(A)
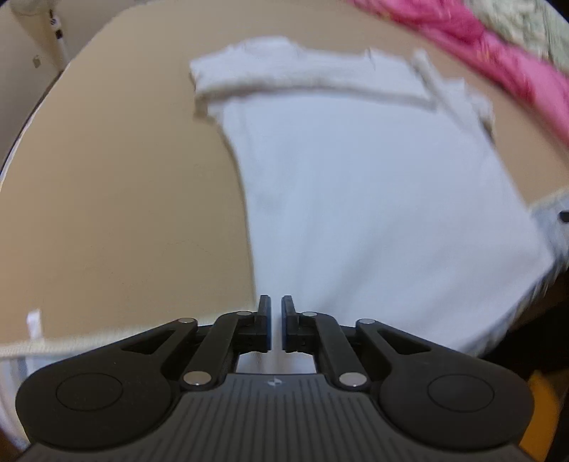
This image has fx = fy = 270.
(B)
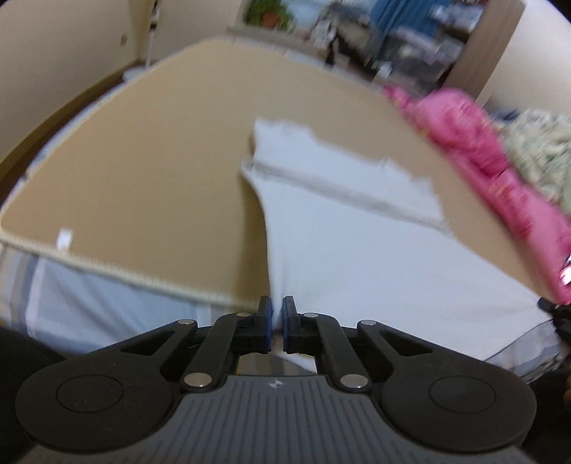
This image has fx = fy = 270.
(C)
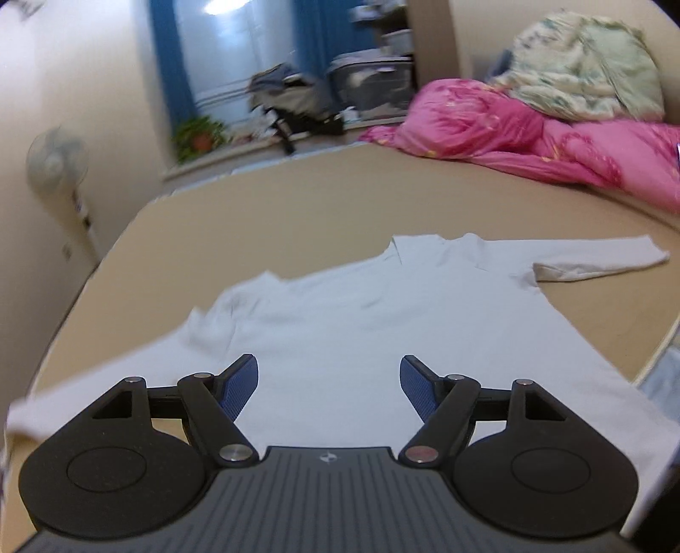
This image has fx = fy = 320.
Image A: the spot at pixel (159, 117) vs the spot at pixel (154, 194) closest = spot at pixel (154, 194)
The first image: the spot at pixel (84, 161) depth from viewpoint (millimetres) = 319
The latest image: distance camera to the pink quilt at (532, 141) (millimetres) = 928
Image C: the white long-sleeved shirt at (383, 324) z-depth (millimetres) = 426
